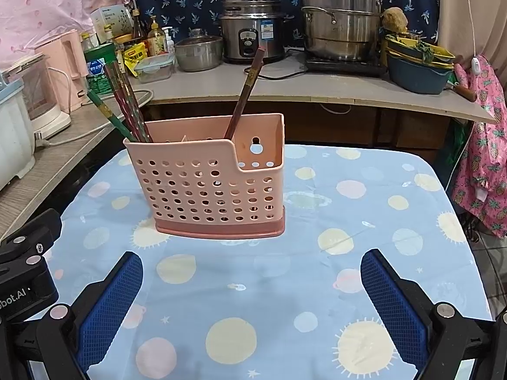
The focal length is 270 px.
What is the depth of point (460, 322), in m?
0.06
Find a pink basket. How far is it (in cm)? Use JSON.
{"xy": [207, 186], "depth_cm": 30.6}
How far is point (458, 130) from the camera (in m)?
0.73
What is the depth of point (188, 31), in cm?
116.5
